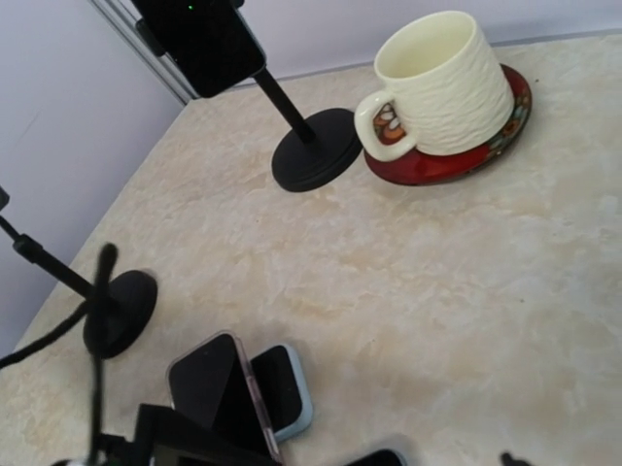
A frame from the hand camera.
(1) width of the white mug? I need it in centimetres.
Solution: 12.5 cm
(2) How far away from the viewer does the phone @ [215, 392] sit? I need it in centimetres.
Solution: 35.9 cm
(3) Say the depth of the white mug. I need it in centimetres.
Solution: 36.0 cm
